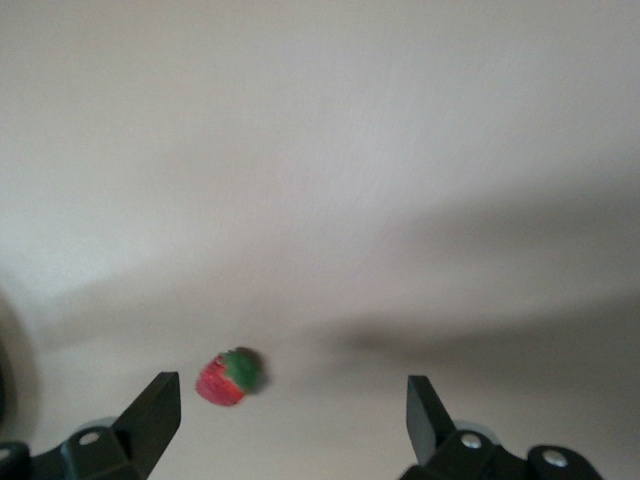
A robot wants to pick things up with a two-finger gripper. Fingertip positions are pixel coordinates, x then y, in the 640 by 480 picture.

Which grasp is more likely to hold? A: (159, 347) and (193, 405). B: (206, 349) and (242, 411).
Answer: B

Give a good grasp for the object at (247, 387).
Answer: [[201, 350], [255, 409]]

